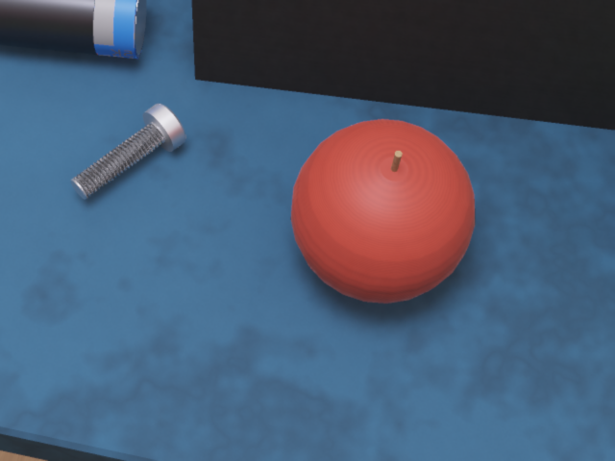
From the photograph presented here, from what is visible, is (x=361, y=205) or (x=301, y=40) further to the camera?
(x=301, y=40)

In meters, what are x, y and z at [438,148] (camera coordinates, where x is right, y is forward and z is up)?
(0.046, 0.387, 0.029)

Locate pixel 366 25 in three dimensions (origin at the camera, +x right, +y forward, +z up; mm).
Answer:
(23, 417, 78)

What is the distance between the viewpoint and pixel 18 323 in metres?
0.407

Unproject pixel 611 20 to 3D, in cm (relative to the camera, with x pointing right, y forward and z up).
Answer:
(11.1, 40.1, 7.7)

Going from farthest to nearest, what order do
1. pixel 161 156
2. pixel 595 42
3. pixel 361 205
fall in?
pixel 161 156, pixel 595 42, pixel 361 205

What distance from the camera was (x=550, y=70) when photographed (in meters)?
0.431

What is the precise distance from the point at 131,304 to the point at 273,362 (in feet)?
0.191

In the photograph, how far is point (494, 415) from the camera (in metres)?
0.403

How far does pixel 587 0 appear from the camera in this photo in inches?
15.44

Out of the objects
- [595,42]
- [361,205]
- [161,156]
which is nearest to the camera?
[361,205]

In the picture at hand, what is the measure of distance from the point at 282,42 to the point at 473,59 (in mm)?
75

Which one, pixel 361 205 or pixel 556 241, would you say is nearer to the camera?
pixel 361 205

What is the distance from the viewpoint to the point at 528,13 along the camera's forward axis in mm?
402

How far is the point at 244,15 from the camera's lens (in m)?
0.419

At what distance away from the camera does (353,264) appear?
0.378 metres

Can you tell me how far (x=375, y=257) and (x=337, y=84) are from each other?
0.107 meters

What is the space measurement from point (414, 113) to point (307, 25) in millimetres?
67

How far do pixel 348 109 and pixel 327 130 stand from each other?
0.045 feet

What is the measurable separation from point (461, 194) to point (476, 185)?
0.065 meters

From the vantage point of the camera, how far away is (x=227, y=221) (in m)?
0.432

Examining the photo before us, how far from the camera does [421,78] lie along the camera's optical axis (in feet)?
1.456

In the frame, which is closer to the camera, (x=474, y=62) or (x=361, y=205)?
(x=361, y=205)
